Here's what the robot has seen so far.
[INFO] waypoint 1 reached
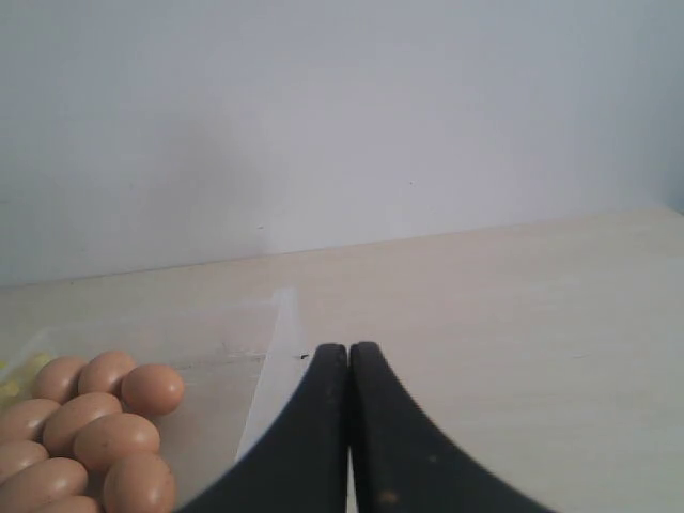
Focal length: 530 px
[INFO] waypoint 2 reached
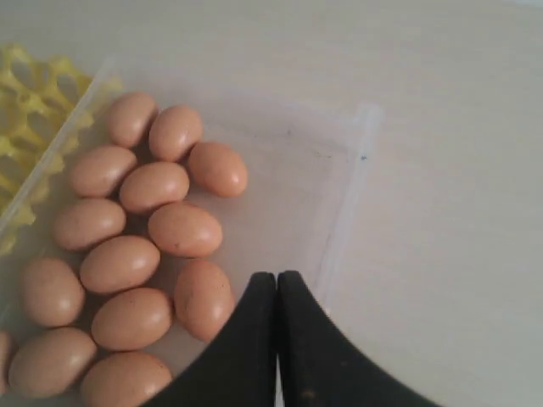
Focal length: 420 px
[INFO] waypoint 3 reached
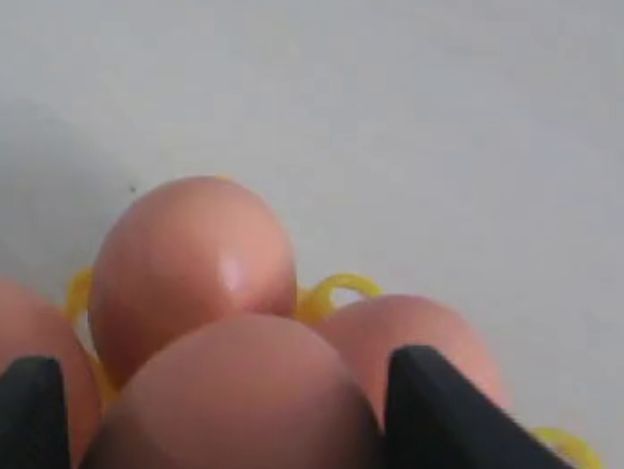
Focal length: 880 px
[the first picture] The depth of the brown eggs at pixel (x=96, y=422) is 379 millimetres.
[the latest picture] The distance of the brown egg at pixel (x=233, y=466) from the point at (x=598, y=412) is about 149 millimetres.
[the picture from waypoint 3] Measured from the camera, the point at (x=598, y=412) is 228 millimetres away.
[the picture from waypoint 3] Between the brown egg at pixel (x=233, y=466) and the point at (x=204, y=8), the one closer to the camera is the brown egg at pixel (x=233, y=466).
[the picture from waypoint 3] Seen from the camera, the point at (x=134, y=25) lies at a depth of 307 millimetres.
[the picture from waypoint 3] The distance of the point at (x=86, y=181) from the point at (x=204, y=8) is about 93 millimetres.
